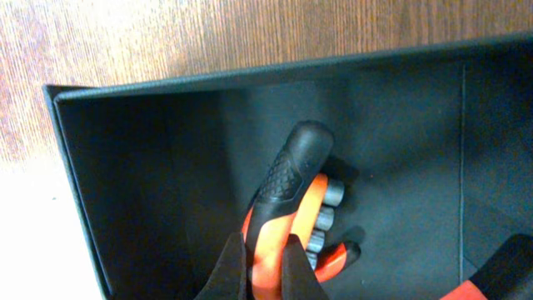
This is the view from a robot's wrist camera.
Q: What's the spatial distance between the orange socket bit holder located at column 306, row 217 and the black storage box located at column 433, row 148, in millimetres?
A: ~88 millimeters
